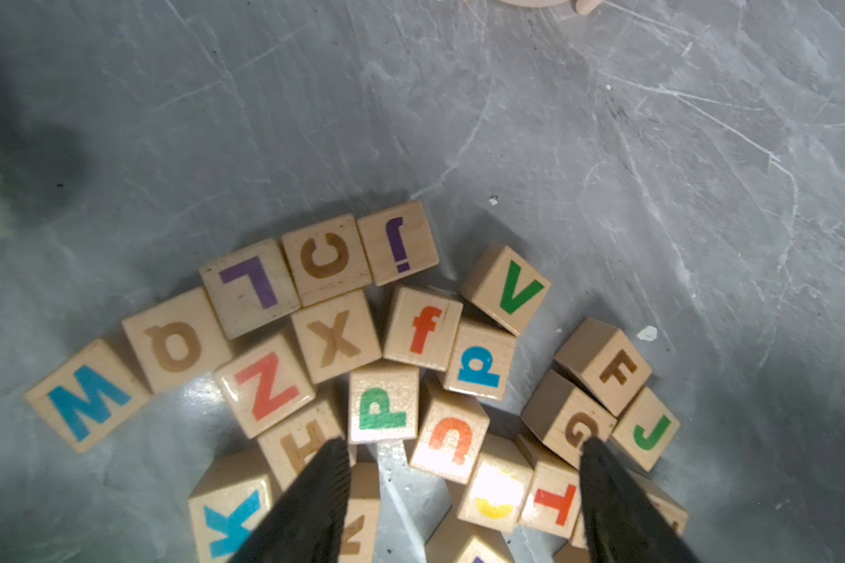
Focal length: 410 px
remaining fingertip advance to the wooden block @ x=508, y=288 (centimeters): 9.2
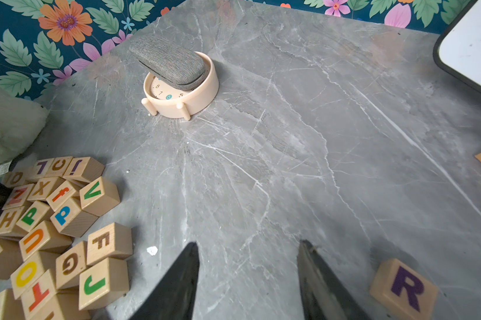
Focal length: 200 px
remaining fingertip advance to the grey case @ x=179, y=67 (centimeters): 24.8
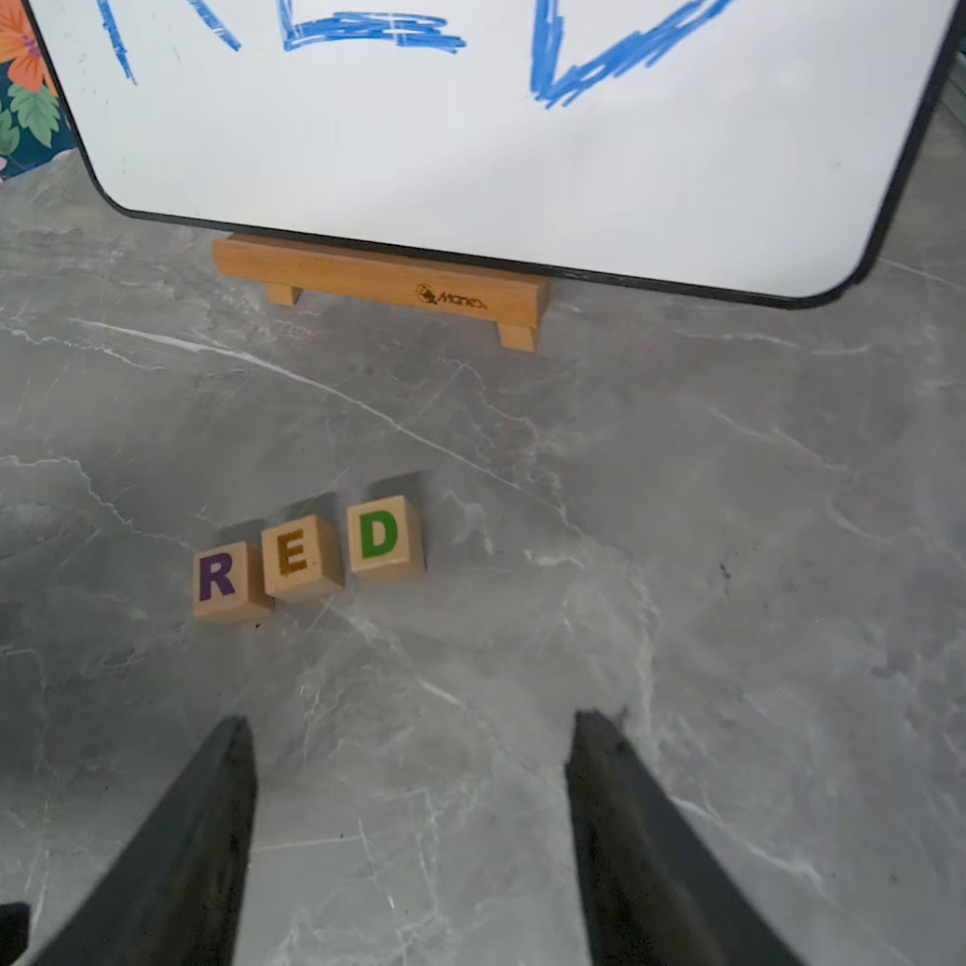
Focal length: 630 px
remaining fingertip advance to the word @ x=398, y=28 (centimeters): 24.0
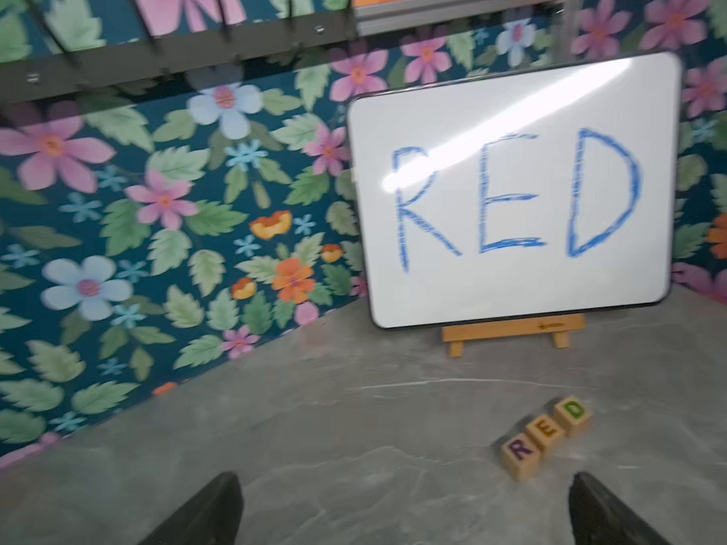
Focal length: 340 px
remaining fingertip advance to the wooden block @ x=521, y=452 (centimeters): 18.9
